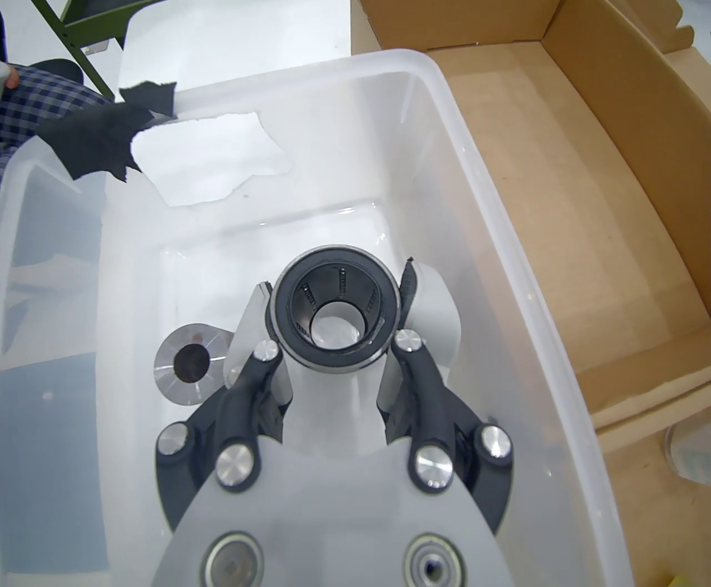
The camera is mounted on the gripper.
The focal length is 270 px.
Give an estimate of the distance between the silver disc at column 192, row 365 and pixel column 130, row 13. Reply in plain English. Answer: As the crow flies, the silver disc at column 192, row 365 to pixel column 130, row 13 is 877 mm.
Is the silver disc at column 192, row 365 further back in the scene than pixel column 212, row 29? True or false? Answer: false
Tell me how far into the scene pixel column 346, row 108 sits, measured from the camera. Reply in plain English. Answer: Seen from the camera, pixel column 346, row 108 lies at a depth of 128 mm.
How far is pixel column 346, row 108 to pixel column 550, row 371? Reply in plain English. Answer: Pixel column 346, row 108 and pixel column 550, row 371 sit about 138 mm from each other.
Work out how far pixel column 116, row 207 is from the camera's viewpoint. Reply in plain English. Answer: From the viewpoint of this photo, pixel column 116, row 207 is 153 mm away.
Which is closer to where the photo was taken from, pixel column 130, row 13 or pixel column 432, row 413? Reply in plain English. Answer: Comparing pixel column 130, row 13 with pixel column 432, row 413, the nearer to the camera is pixel column 432, row 413.
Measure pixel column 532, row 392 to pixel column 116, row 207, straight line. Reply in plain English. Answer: The 3D distance between pixel column 532, row 392 and pixel column 116, row 207 comes to 223 mm.
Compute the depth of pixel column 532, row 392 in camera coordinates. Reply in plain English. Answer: Pixel column 532, row 392 sits 80 mm from the camera.
